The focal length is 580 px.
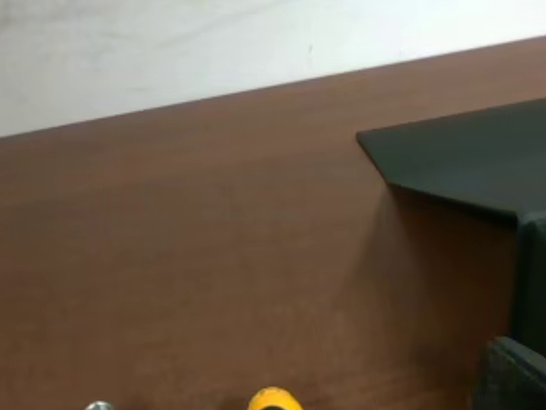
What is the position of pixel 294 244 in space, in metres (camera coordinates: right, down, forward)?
(0.013, 0.026, 0.400)

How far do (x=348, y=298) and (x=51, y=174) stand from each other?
307 millimetres

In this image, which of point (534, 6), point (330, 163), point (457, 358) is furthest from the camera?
point (534, 6)

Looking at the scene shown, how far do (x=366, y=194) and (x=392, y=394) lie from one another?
0.579 feet

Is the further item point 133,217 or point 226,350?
point 133,217

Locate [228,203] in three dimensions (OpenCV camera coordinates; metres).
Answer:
(-0.036, -0.002, 0.449)

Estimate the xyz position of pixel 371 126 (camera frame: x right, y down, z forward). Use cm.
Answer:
(8.6, -7.1, 53.0)

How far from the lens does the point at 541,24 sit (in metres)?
0.654

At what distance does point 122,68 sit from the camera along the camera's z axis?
586mm

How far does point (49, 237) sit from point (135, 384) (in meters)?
0.170

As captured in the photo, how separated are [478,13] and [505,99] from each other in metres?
0.139

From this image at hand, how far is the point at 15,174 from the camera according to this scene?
1.716 feet

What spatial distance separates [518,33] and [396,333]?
1.511ft

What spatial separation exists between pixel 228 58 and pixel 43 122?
0.210 m

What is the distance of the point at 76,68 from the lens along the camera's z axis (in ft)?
1.889

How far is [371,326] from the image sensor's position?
0.334 metres

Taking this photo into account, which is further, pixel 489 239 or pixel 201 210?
pixel 201 210

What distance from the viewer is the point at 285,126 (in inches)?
21.58

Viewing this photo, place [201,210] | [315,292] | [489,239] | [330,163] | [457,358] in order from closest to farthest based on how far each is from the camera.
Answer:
[457,358]
[315,292]
[489,239]
[201,210]
[330,163]

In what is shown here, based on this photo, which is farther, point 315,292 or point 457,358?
point 315,292

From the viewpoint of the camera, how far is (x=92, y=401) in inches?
11.96

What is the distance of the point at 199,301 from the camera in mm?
360

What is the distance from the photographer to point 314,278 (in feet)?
1.217
